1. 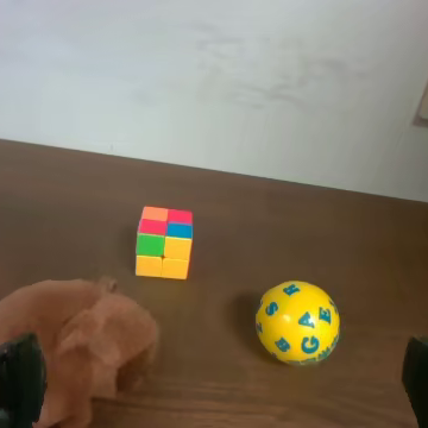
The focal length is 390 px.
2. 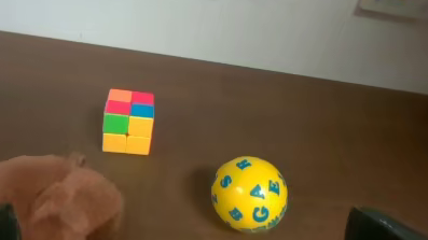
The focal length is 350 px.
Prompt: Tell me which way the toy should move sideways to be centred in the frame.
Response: right

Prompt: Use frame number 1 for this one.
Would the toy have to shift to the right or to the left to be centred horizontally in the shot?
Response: right

